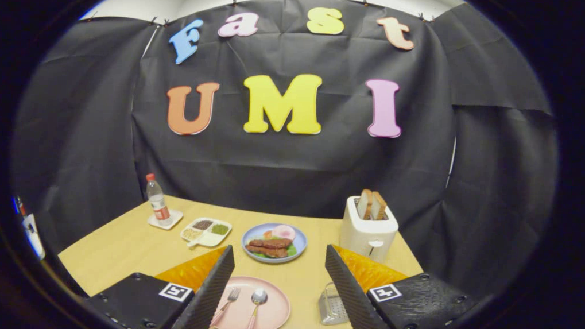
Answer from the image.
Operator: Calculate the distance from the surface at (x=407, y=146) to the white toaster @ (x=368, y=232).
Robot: Roughly 0.563 m in a straight line.
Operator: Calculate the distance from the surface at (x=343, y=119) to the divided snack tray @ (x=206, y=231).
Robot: Roughly 0.729 m in a straight line.
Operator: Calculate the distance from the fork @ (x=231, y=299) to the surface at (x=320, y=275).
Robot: Roughly 0.236 m in a straight line.
